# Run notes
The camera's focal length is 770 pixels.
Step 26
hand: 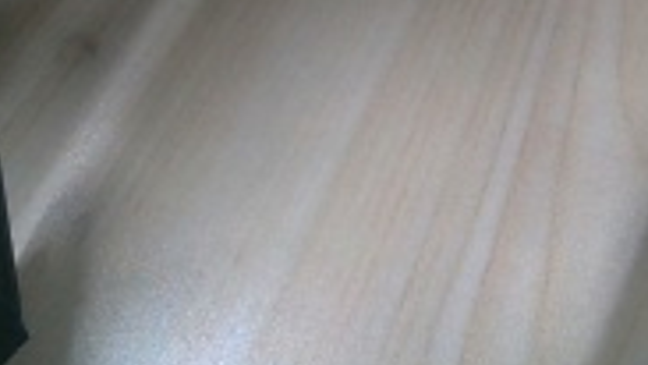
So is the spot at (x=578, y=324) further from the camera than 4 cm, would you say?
Yes
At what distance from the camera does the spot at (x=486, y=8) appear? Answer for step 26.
~11.8 cm
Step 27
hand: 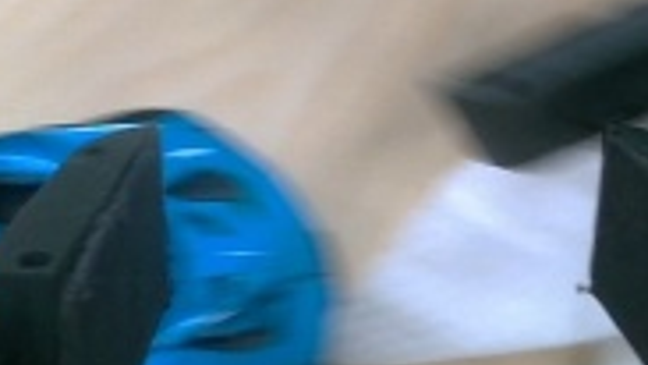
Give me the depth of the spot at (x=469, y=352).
~16.6 cm
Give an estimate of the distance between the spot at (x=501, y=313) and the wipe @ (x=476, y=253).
~1.5 cm
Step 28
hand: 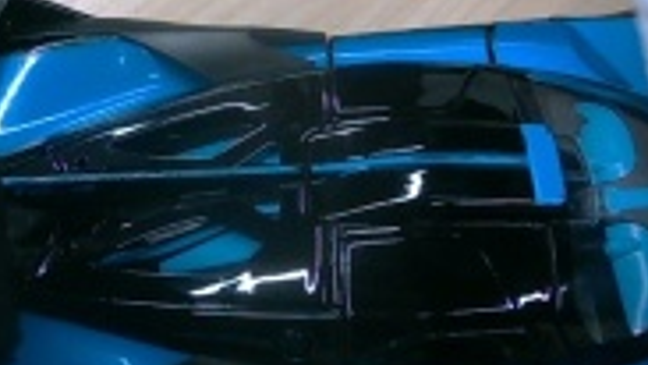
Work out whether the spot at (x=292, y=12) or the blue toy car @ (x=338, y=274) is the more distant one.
The spot at (x=292, y=12)
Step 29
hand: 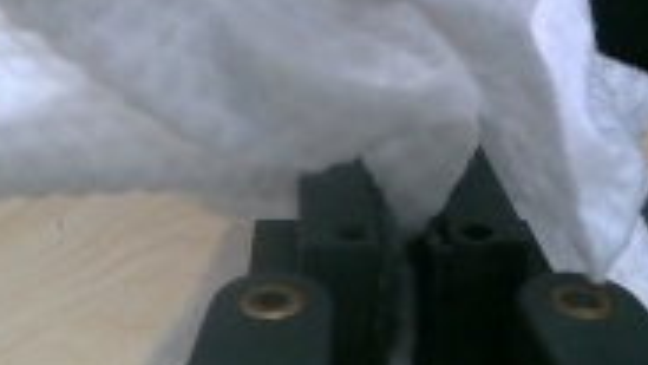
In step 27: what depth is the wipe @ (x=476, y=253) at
~17.9 cm
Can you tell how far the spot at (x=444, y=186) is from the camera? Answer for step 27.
~18.8 cm
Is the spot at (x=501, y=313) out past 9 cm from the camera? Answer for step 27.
Yes
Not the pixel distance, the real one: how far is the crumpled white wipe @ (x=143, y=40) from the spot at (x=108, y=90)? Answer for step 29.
~0.7 cm
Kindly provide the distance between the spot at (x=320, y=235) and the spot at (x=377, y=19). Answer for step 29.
~2.6 cm
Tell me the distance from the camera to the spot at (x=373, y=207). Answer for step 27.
~18.1 cm
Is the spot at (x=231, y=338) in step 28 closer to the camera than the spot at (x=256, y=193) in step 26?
Yes
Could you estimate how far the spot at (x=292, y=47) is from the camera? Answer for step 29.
~8.6 cm
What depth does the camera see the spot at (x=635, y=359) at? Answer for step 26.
~9.8 cm
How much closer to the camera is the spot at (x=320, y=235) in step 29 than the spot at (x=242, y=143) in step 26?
3.1 cm
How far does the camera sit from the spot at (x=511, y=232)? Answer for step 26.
~10.4 cm
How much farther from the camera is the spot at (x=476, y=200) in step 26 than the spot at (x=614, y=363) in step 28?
2.1 cm
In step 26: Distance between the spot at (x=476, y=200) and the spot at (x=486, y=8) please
~3.2 cm
